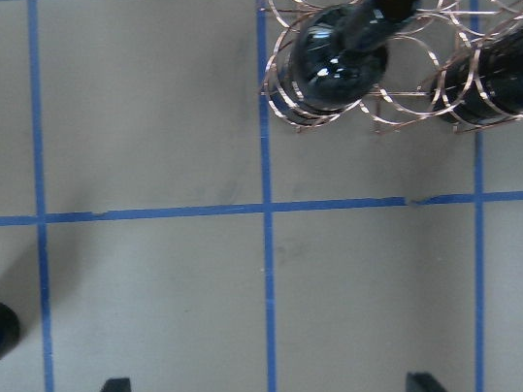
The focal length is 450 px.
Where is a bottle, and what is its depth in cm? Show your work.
Pixel: (339, 54)
Endpoints: (301, 28), (385, 71)
Span in pixels = sqrt((385 - 301)^2 + (71 - 28)^2) = 94 px
Real span ≈ 6.8 cm
Depth = focal length * real span / span in pixels = 450 * 6.8 / 94 = 32.6 cm
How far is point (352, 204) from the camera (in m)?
0.50
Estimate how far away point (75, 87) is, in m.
0.48
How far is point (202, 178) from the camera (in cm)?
48.8
